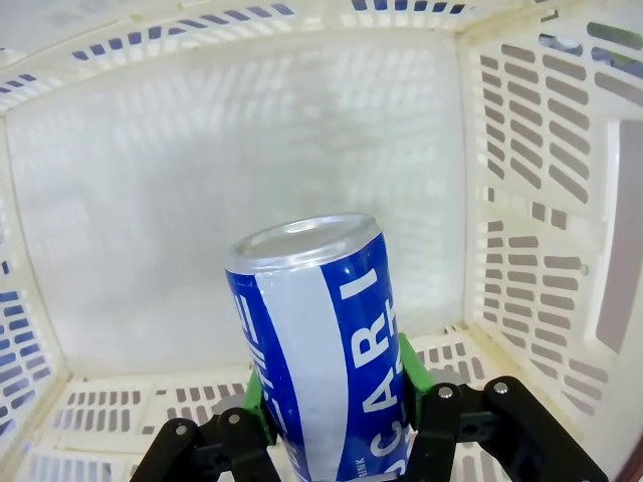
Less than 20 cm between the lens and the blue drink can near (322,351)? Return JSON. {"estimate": true}
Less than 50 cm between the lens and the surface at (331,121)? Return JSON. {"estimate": true}
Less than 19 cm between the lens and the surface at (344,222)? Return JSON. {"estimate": true}
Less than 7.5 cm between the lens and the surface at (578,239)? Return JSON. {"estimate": false}
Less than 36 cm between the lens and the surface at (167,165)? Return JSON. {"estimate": true}
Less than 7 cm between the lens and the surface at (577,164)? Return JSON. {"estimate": false}
